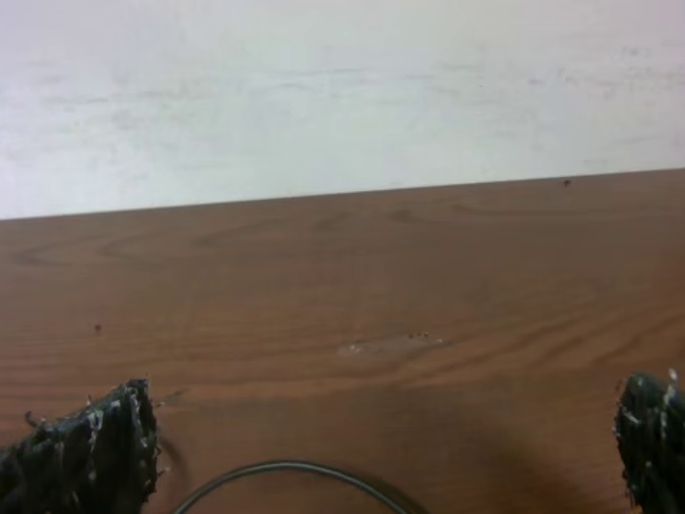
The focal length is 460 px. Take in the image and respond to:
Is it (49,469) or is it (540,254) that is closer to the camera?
(49,469)

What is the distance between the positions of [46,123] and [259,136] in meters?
0.241

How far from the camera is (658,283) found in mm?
368

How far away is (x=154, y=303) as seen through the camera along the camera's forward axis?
42.8 centimetres

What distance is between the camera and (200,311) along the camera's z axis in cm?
40.9

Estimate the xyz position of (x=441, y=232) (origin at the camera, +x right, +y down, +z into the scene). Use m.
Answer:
(0.106, -0.027, 0.488)

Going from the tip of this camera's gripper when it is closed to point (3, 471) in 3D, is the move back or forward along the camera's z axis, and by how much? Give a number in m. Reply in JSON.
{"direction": "back", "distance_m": 0.028}

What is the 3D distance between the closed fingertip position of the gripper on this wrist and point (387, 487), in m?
0.180

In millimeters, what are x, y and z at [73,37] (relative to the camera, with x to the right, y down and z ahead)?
(-287, -235, 515)

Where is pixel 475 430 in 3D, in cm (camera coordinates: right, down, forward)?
(8.0, 10.3, 27.0)

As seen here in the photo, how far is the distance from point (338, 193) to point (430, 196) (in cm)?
11.8

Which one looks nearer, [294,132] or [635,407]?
[635,407]

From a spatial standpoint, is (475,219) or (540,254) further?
(475,219)

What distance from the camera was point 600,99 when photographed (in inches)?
21.82

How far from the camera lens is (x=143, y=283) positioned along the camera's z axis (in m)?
0.459

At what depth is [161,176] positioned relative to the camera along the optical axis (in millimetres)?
593

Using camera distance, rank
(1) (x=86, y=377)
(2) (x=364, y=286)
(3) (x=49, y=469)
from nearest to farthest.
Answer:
1. (3) (x=49, y=469)
2. (1) (x=86, y=377)
3. (2) (x=364, y=286)

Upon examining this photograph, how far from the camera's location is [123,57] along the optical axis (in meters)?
0.526

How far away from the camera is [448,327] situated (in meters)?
0.354

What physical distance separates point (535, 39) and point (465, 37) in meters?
0.084

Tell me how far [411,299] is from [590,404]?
16.0cm

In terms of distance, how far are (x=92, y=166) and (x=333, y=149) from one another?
294mm

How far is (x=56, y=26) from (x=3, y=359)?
0.349 m

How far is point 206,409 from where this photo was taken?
0.315m

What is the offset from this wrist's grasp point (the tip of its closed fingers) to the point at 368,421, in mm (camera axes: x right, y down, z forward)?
(10, 68, 193)

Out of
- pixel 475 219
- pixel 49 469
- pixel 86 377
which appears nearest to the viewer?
pixel 49 469

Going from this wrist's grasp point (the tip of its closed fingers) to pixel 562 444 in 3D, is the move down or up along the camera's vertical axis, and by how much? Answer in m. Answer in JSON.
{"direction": "down", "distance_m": 0.072}
